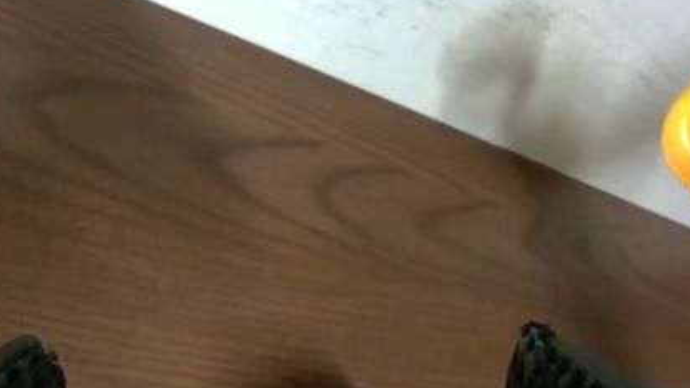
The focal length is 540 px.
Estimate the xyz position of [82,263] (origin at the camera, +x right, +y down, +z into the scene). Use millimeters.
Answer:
(-141, 38, 278)

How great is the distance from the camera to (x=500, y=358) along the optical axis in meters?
0.462

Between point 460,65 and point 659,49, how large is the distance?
0.463ft

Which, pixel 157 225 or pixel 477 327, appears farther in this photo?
pixel 477 327

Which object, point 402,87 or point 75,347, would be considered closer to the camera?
point 75,347

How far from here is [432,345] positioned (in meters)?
0.418

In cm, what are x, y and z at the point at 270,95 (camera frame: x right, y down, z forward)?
(-5.6, -7.3, 39.8)

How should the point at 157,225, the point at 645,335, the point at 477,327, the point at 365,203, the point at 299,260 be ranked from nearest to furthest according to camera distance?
the point at 157,225 → the point at 299,260 → the point at 365,203 → the point at 477,327 → the point at 645,335

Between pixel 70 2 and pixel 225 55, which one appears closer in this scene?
pixel 70 2

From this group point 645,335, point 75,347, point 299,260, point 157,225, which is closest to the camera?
point 75,347

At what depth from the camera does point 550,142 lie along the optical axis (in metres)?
0.553

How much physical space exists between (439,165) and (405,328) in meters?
0.157

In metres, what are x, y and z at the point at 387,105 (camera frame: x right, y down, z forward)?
(0.036, -0.077, 0.477)

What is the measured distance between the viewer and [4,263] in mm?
254

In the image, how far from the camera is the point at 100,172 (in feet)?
0.981

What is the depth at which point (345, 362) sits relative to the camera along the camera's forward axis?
365mm

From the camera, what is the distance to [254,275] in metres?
0.342

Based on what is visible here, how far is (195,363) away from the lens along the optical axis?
0.987ft

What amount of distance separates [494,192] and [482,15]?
198mm

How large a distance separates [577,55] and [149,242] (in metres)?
0.340

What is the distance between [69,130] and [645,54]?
1.345 feet

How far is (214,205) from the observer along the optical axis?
0.339 m

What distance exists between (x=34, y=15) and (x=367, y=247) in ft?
0.891
